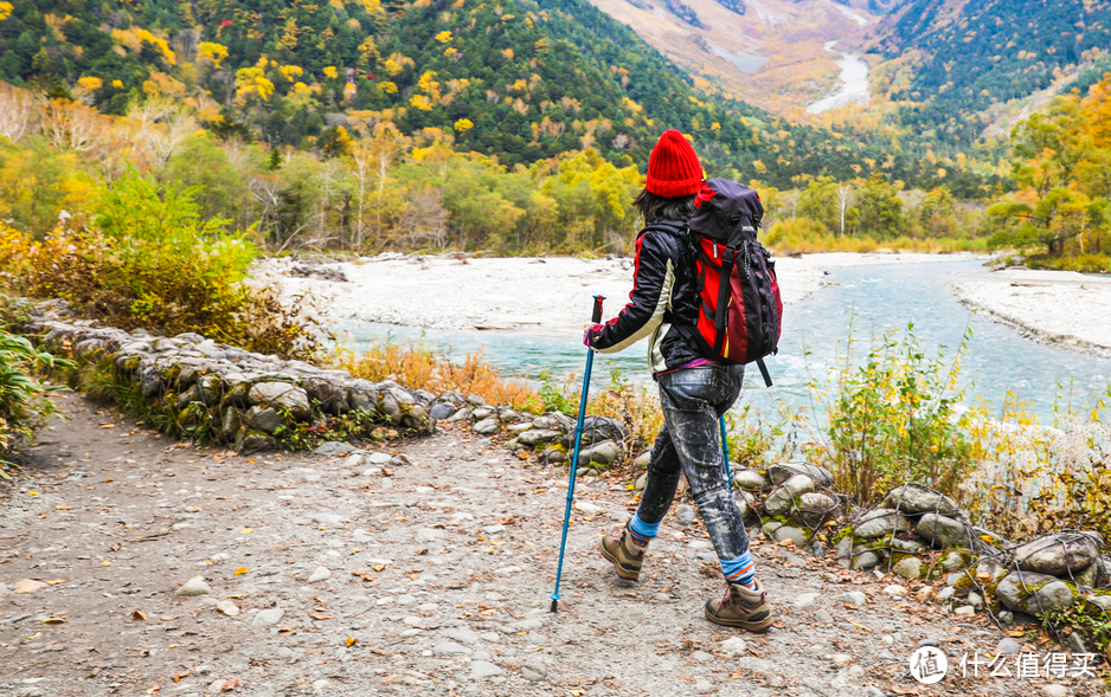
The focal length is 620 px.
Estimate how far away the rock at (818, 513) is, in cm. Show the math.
Endpoints: (790, 512), (840, 512)
Actual span ≈ 32.1 cm
Span in pixels = 840 - 790 = 50 px
Depth = focal length × actual span / span in pixels = 620 × 32.1 / 50 = 398.0 cm
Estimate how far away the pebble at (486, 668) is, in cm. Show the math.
Endpoints: (470, 671), (503, 671)
Actual span ≈ 13.8 cm
Span in pixels = 503 - 470 = 33 px
Depth = focal length × actual span / span in pixels = 620 × 13.8 / 33 = 259.3 cm
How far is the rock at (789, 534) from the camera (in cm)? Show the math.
Endpoints: (773, 532), (807, 537)
Actual span ≈ 22.1 cm
Span in pixels = √((807 - 773)² + (537 - 532)²) = 34 px
Depth = focal length × actual span / span in pixels = 620 × 22.1 / 34 = 403.0 cm
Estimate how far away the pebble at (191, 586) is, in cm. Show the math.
Endpoints: (175, 592), (209, 586)
Actual span ≈ 17.1 cm
Span in pixels = √((209 - 175)² + (592 - 586)²) = 35 px
Depth = focal length × actual span / span in pixels = 620 × 17.1 / 35 = 302.9 cm
